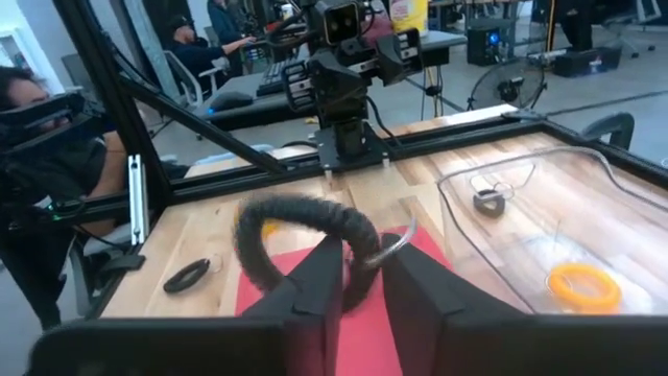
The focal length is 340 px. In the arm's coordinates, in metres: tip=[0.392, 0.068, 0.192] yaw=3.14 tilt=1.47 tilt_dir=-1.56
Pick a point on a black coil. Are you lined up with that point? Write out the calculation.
Black coil: pixel (337, 219)
Going straight down, the gripper lands at: (363, 247)
Gap right in the picture ≈ -0.006 m
Gap up in the picture ≈ -0.002 m
Picture right, in the arm's axes = (cos(yaw), sin(yaw)) = (cos(3.14), sin(3.14)) = (-1.000, 0.002)
Picture up, in the arm's axes = (-sin(yaw), cos(yaw)) = (-0.002, -1.000)
Move = gap right × picture right + gap up × picture up = -0.006 × (-1.000, 0.002) + (-0.002) × (-0.002, -1.000) = (0.006, 0.002) m
Target = tip + move = (0.392, 0.068) + (0.006, 0.002) = (0.398, 0.070) m
Distance to move = √(0.006² + 0.002²) = 0.006 m
Lined up (within 0.02 m)? 0.006 < 0.02, so yes
